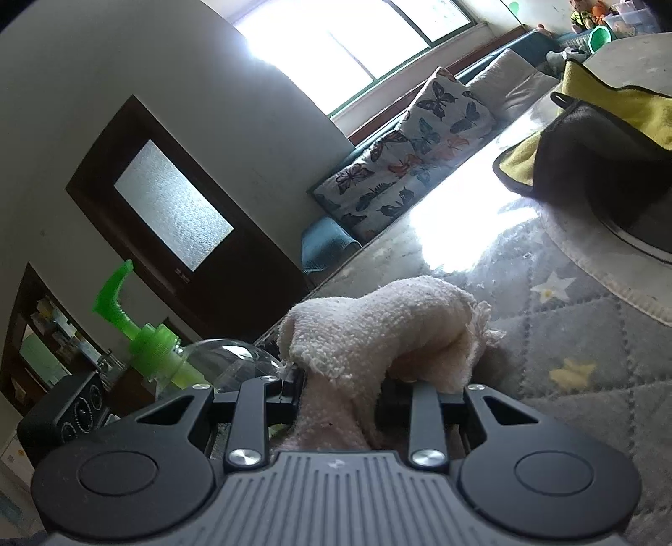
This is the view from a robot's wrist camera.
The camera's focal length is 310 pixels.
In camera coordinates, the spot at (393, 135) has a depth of 1.47 m.
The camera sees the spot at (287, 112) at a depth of 1.56 m.
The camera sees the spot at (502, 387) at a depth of 0.13 m.
